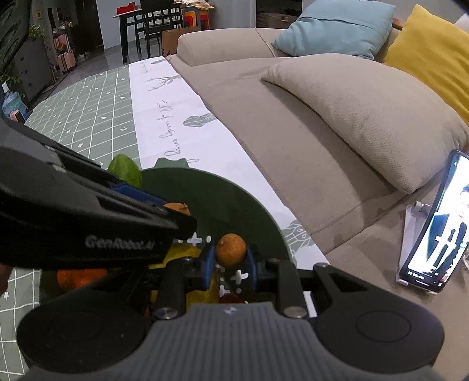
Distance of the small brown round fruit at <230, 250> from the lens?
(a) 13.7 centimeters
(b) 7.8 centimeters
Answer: (a) 13.7 centimeters
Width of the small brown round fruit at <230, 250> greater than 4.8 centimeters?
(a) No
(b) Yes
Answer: (a) No
